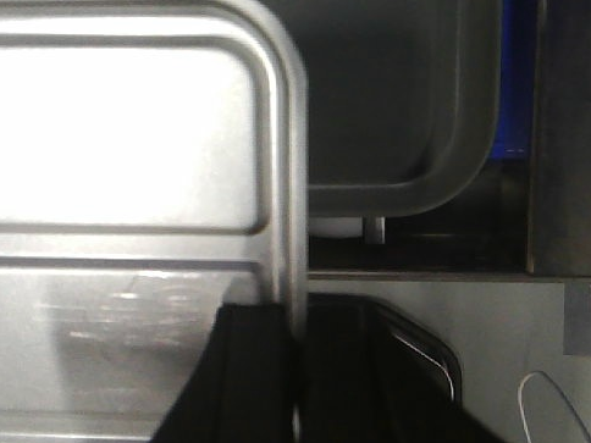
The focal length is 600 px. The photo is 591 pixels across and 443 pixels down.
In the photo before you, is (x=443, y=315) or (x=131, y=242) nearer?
(x=131, y=242)

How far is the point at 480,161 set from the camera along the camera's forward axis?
224 mm

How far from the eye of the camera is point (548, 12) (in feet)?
0.723

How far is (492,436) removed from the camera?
0.247ft

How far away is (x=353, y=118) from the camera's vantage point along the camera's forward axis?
0.236m

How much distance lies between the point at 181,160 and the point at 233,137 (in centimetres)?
1.1

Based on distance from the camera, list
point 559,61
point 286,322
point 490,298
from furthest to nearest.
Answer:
point 490,298 > point 559,61 > point 286,322

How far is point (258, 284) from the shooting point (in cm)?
11.8

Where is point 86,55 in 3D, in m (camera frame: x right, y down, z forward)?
(-0.040, -0.032, 0.113)

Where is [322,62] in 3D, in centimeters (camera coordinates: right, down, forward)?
(1.1, -6.2, 23.2)

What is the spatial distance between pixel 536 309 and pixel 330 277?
87.8 cm

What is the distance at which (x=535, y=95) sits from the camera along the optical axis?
0.228 m

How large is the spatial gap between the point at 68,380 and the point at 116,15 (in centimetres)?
7.4

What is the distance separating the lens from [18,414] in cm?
13.3

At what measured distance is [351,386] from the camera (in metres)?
0.089

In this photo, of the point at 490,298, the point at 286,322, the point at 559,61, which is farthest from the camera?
the point at 490,298

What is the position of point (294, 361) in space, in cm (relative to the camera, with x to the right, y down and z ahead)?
(0.0, 2.3, 10.0)

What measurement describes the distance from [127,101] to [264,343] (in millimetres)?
53

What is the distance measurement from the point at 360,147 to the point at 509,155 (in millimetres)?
61

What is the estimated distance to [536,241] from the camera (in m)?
0.239

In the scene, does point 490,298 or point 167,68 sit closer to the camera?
point 167,68

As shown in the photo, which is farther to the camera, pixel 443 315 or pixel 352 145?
pixel 443 315

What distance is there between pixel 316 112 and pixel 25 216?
0.466 feet
